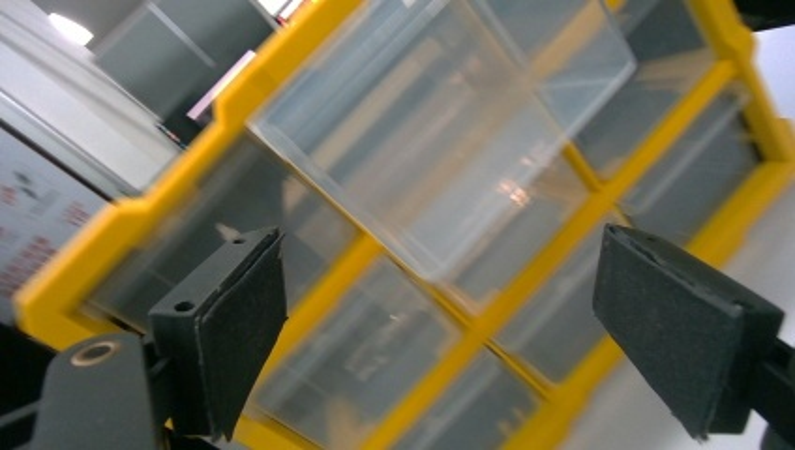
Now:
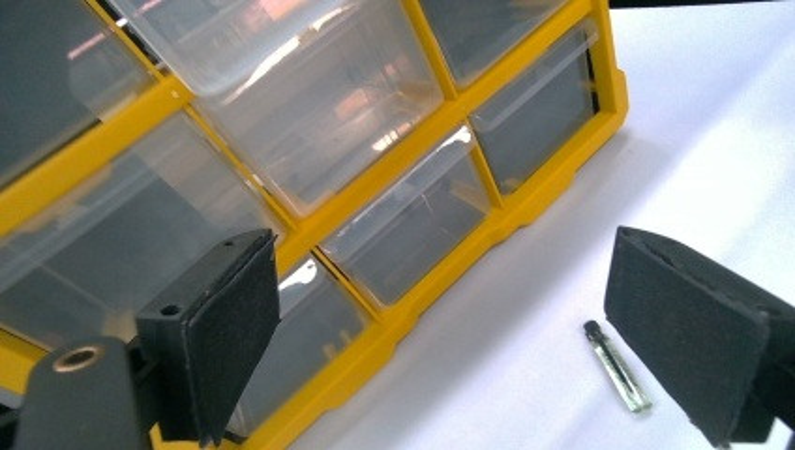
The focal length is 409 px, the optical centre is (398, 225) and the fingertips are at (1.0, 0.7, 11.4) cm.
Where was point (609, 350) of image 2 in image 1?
out of view
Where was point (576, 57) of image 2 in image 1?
[725, 121]
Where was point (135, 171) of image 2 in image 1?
[357, 301]
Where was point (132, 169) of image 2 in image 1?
[354, 300]
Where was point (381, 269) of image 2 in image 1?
[547, 350]
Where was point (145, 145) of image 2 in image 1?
[364, 282]
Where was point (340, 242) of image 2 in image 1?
[509, 333]
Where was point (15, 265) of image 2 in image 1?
[289, 380]
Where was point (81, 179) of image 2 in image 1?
[323, 313]
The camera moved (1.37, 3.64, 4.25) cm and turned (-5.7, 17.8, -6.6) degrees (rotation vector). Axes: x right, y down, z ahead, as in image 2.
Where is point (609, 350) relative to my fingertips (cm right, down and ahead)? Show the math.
In image 1: out of view, so can't triangulate
Depth by eye ≈ 22.3 cm
Right of the camera = (x − centre x) × depth / focal length = (609 − 398) × 22.3 / 409 = 11.5 cm
Down from the camera = (y − centre y) × depth / focal length = (350 − 225) × 22.3 / 409 = 6.8 cm
Offset = (right, down, depth) − fingertips = (11.5, 6.8, 22.3) − (1.0, 0.7, 11.4) = (10.5, 6.1, 10.9) cm
Between the fingers? no
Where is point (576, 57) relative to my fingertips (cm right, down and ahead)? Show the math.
In image 1: (725, 121)
Lens distortion: small
With the camera's turn undone = (725, 121) rotated by (5.7, -17.8, 6.6) degrees = (568, 125)
Parallax in y = 125 − 57 = 68 px
Pixels from centre = 125 − 225 = -100 px
Depth = (focal length × move down − pixels from centre × move ahead) / parallax = (409 × 3.64 − (-100) × 4.25) / 68 = (1488.76 − (-425)) / 68 = 1913.76 / 68 = 28.1 cm
Right of the camera ≈ 12.4 cm
Down from the camera ≈ -11.7 cm
Offset = (right, down, depth) − fingertips = (12.4, -11.7, 28.1) − (1.0, 0.7, 11.4) = (11.4, -12.4, 16.7) cm
Between the fingers? no
